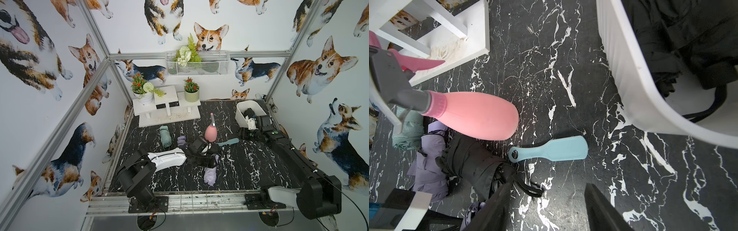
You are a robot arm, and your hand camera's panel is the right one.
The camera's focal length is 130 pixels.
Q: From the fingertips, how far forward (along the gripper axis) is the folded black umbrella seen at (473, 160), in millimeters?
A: 120 millimeters.
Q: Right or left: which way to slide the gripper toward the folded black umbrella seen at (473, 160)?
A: Left.
